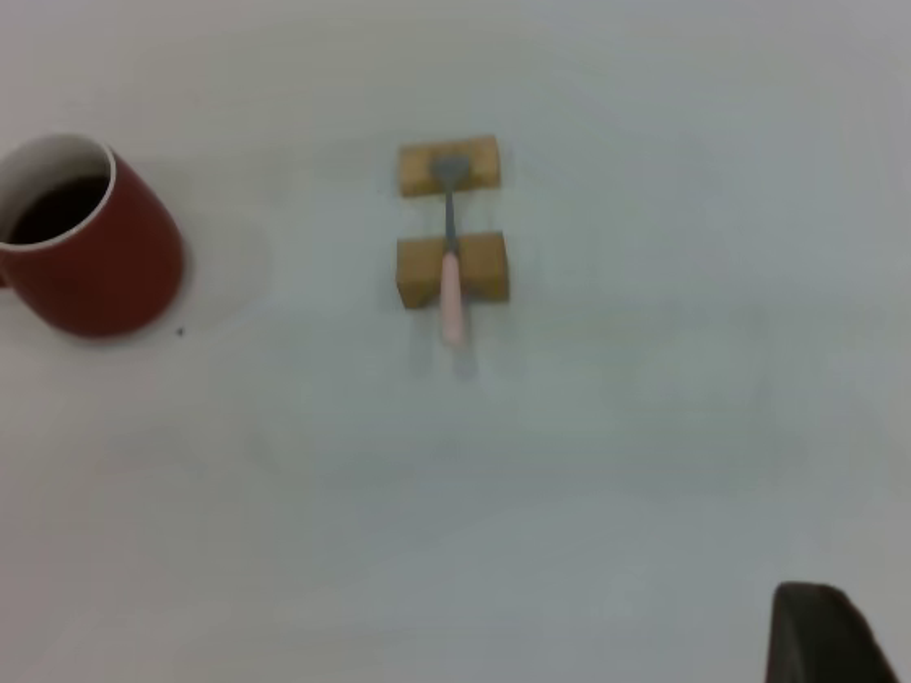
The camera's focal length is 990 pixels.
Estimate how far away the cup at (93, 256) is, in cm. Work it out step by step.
Actual size ≈ 11.1 cm
Endpoints: (93, 140), (93, 337)
Apparent size = 337 − 140 = 197 px
Distance from the camera = focal length × actual size / apparent size = 990 × 11.1 / 197 = 55.8 cm
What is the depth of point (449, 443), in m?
0.538
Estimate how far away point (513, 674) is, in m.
0.476
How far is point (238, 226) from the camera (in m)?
0.622
